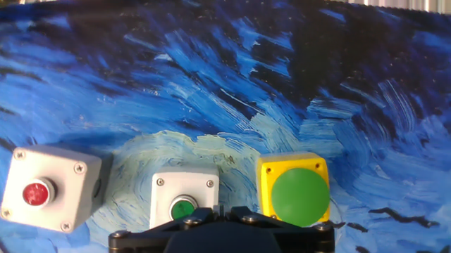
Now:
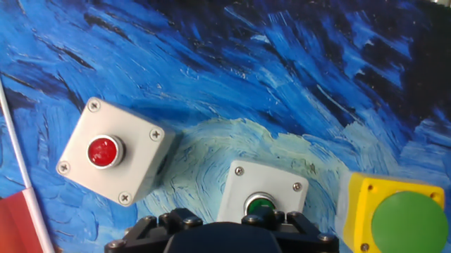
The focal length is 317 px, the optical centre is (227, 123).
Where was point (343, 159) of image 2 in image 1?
[254, 146]
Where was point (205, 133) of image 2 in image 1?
[133, 150]
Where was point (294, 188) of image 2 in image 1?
[207, 185]
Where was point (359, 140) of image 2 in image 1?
[264, 128]
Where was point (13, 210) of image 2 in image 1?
out of view
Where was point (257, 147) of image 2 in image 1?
[182, 152]
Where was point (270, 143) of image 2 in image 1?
[192, 146]
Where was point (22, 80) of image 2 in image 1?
out of view
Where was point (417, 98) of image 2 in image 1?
[304, 83]
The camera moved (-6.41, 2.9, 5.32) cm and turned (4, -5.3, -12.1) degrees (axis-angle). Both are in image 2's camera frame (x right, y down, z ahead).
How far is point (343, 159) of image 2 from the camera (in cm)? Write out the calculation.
In image 1: (254, 146)
Lens distortion: small
Without the rotation = (254, 146) rotated by (-4, 5.3, 12.1) degrees = (276, 177)
Shift in x = 276 − 343 = -67 px
Pixels from centre = 276 − 227 = 49 px
Depth = (focal length × move right − pixels from centre × move ahead) ÷ shift = (317 × (-6.41) − 49 × 5.32) ÷ (-67) = (-2031.97 − 260.68) ÷ (-67) = -2292.65 ÷ (-67) = 34.2 cm
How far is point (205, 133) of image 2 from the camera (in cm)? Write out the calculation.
In image 1: (133, 150)
Lens distortion: small
Without the rotation = (133, 150) rotated by (-4, 5.3, 12.1) degrees = (158, 154)
Shift in x = 158 − 205 = -47 px
Pixels from centre = 158 − 227 = -69 px
Depth = (focal length × move right − pixels from centre × move ahead) ÷ shift = (317 × (-6.41) − (-69) × 5.32) ÷ (-47) = (-2031.97 − (-367.08)) ÷ (-47) = -1664.89 ÷ (-47) = 35.4 cm
